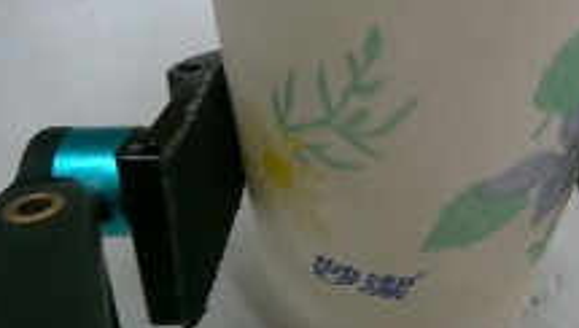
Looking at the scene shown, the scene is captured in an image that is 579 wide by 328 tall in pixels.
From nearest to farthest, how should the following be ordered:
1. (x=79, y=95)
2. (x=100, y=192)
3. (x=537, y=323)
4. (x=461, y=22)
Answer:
(x=461, y=22)
(x=100, y=192)
(x=537, y=323)
(x=79, y=95)

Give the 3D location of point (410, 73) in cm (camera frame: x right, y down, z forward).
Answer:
(1.3, -1.0, 6.3)

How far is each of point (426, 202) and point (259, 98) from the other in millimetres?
25

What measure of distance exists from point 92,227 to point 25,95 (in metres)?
0.11

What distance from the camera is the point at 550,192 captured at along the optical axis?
7.8 cm

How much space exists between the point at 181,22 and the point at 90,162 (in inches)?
3.97

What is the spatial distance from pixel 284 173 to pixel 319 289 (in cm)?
2.2

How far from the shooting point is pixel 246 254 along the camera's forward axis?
0.426 ft

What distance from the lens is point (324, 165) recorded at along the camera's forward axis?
74 mm

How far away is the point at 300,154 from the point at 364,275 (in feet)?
0.07

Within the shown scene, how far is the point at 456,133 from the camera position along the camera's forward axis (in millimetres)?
67

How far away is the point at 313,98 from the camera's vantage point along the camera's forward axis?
0.228 ft

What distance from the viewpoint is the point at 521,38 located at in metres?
0.06

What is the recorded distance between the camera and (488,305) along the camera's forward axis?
0.09 metres

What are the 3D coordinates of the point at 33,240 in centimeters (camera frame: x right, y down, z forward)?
(-2.7, 0.8, 6.6)

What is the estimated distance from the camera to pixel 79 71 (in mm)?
166

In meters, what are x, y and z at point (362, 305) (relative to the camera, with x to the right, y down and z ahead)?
(0.011, 0.021, 0.089)

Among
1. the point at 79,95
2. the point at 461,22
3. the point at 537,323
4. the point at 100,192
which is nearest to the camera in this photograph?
the point at 461,22

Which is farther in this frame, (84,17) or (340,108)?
(84,17)

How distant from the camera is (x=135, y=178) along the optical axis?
7.5 cm

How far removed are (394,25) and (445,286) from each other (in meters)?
0.04

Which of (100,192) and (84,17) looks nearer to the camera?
(100,192)

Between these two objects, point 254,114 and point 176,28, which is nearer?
point 254,114
